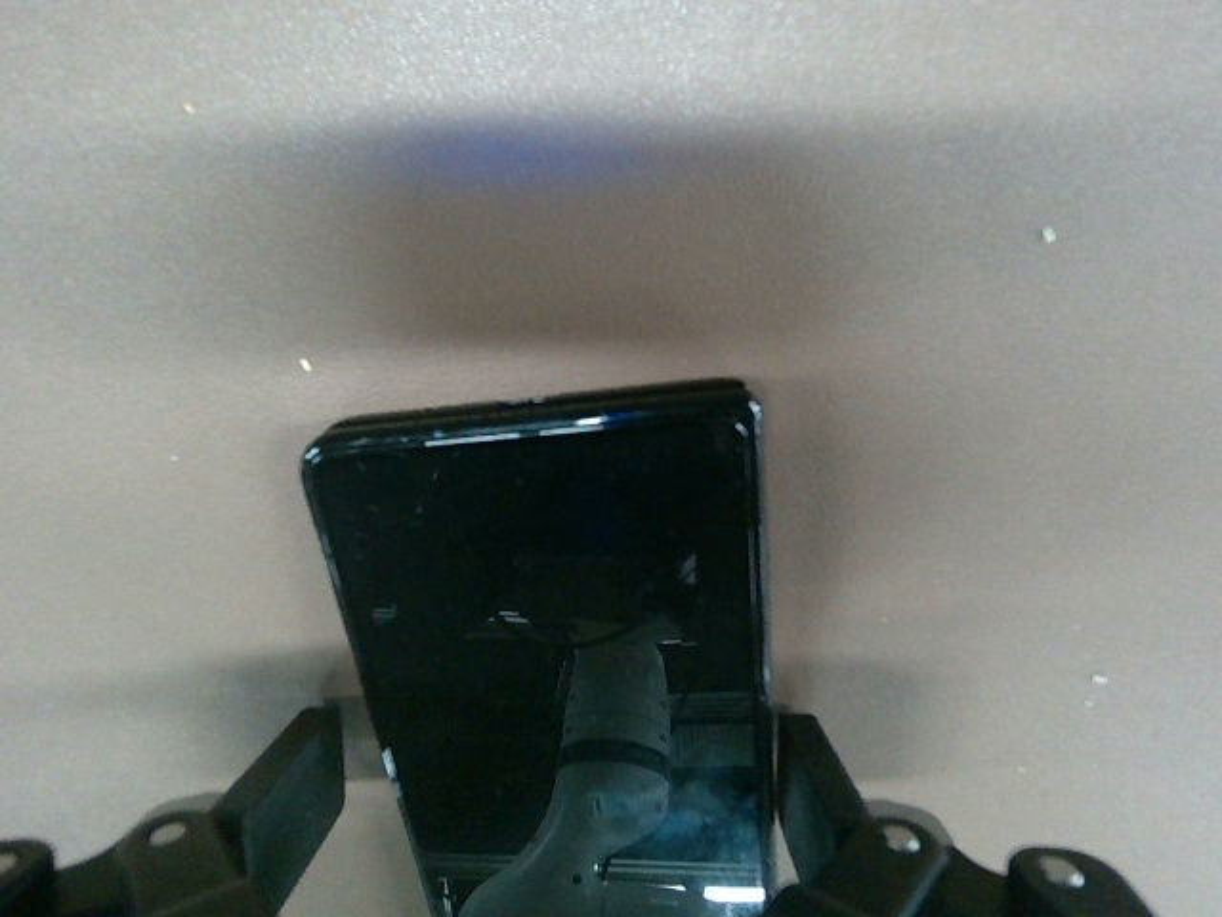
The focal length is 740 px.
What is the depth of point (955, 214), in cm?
10.8
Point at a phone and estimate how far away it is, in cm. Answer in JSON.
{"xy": [545, 564], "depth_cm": 12.0}
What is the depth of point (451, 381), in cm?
11.8
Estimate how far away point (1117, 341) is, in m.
0.115
